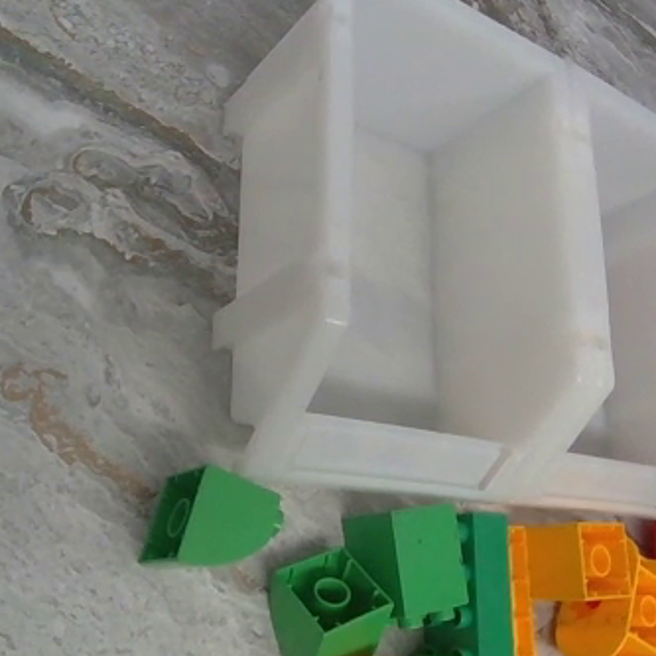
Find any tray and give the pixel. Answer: (519, 233)
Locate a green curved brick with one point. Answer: (211, 519)
